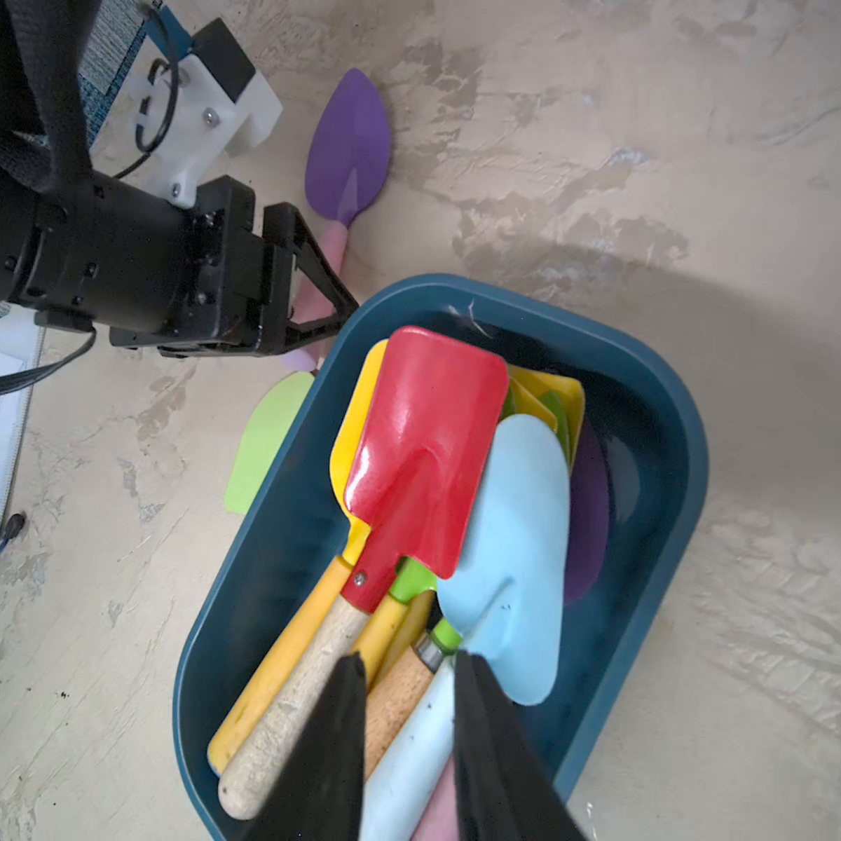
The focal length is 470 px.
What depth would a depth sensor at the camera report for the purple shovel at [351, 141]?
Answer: 0.348 metres.
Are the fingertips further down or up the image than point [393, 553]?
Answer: Down.
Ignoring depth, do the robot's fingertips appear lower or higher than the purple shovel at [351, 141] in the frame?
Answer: Lower.
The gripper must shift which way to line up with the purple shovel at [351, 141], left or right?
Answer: Left.
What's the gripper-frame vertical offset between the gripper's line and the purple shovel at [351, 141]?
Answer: 0.101 metres up.
